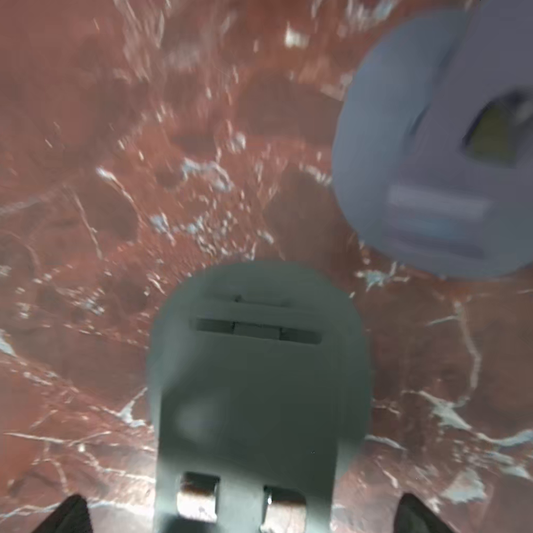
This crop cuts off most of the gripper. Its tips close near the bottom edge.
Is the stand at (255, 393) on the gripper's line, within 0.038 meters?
Yes.
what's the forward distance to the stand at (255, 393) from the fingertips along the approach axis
3 centimeters.
